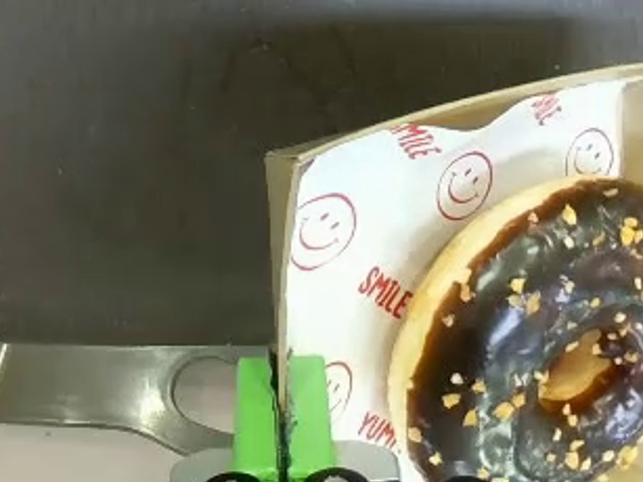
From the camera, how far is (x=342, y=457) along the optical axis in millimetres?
122

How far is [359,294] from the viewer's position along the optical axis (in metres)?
0.16

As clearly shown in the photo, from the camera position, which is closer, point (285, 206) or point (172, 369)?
point (285, 206)

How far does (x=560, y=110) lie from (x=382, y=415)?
8.2cm

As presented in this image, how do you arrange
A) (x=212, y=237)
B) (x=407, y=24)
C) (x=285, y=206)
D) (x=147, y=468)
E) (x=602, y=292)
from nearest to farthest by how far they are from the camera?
(x=285, y=206)
(x=602, y=292)
(x=407, y=24)
(x=212, y=237)
(x=147, y=468)

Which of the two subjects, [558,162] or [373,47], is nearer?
[558,162]

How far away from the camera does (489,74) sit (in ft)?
0.75

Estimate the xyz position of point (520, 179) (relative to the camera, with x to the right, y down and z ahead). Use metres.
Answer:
(0.045, -0.013, 0.167)

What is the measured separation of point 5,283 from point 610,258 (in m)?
0.20

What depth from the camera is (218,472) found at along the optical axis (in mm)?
116

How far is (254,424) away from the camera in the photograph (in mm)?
129

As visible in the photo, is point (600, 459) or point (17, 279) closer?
point (600, 459)

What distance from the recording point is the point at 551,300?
0.530 feet

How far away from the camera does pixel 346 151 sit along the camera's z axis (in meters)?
0.14

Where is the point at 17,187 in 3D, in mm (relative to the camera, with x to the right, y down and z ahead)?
(-101, -17, 239)

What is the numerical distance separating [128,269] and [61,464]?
0.337ft

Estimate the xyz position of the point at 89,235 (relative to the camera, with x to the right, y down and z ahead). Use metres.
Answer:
(-0.078, -0.001, 0.248)

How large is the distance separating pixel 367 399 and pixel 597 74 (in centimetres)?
9.1

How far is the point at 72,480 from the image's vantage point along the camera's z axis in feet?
0.98

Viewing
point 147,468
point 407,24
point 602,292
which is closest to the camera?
point 602,292

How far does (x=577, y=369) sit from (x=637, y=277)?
0.03 meters

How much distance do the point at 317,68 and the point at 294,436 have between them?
133 mm

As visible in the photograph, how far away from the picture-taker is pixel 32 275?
254mm
